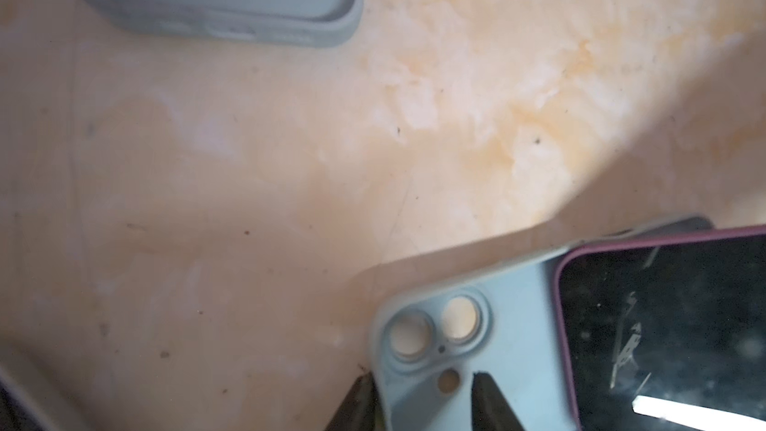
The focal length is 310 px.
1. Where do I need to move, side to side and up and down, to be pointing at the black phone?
Right 0.077 m, up 0.026 m.
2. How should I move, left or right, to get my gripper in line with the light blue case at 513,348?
Right.
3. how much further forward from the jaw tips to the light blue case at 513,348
0.015 m.
